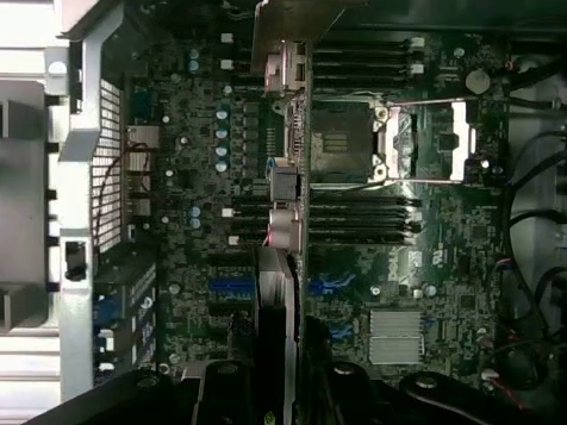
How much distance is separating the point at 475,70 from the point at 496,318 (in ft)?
0.672

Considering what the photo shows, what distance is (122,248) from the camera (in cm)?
33.2

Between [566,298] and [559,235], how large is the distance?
0.077 m

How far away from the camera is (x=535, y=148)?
40.4cm

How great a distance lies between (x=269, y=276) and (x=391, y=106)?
0.267m

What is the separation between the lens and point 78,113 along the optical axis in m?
0.233

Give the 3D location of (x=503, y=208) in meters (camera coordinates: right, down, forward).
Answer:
(0.180, -0.003, 0.394)

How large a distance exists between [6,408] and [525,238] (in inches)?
18.61

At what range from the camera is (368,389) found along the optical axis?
0.100 m

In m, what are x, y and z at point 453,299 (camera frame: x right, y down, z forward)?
(0.141, 0.072, 0.401)

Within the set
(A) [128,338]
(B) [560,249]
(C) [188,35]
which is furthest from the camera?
(B) [560,249]

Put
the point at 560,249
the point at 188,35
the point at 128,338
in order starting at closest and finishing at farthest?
the point at 128,338, the point at 188,35, the point at 560,249

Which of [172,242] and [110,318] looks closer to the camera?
[110,318]

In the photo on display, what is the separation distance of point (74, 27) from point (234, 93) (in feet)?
0.533

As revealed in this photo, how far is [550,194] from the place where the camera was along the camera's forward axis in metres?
0.414

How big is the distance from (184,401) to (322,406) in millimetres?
30

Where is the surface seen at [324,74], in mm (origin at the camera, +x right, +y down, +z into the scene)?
(33, -110, 372)

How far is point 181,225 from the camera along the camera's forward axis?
378mm

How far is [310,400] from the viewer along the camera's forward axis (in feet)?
0.390

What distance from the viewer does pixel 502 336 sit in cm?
40.6

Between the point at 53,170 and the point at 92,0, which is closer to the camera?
the point at 92,0

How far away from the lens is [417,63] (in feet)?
1.195

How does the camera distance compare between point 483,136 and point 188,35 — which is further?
point 483,136
